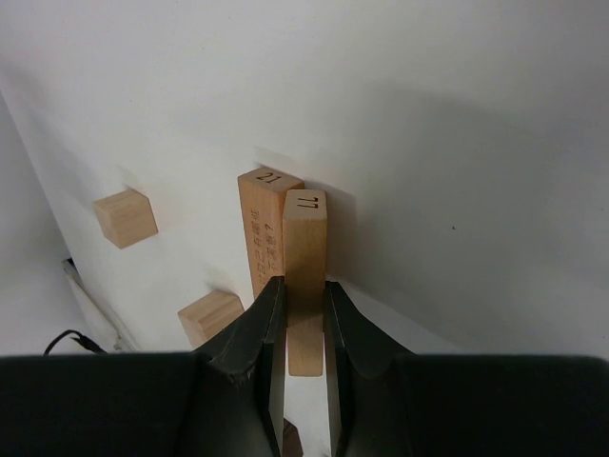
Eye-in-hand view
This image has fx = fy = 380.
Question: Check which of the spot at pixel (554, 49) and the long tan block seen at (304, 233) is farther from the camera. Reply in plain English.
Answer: Probably the long tan block seen at (304, 233).

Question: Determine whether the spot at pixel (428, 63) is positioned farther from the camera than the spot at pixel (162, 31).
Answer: no

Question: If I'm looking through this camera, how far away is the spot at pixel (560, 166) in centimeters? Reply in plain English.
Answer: Maybe 8.4 cm.

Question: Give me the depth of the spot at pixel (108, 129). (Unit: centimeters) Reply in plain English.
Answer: The depth is 26.4 cm.

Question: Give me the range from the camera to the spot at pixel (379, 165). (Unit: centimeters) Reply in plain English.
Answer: Maybe 11.8 cm.

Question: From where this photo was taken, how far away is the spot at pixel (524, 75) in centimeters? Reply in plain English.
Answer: Somewhere near 8.1 cm.

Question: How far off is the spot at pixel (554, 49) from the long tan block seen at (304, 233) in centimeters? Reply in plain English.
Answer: Somewhere around 8.1 cm.

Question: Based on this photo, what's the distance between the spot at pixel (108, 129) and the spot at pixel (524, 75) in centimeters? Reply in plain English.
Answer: ~26.7 cm

